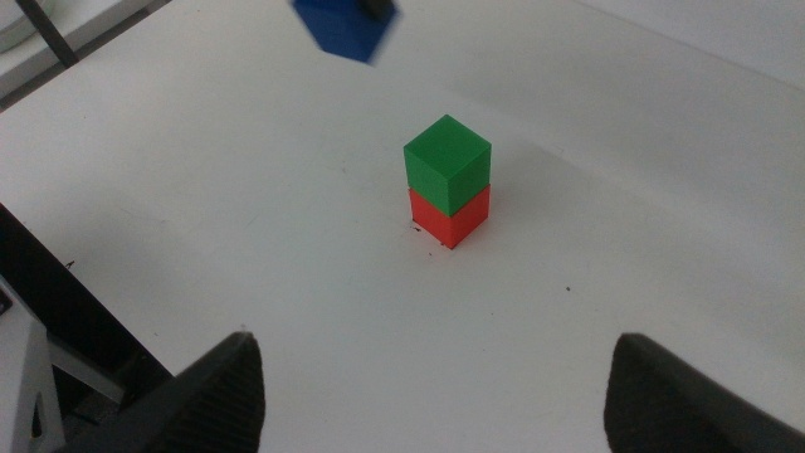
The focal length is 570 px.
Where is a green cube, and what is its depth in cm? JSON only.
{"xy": [448, 155], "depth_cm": 43.4}
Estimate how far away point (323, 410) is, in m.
0.440
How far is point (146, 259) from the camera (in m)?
0.531
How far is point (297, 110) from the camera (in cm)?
61.4
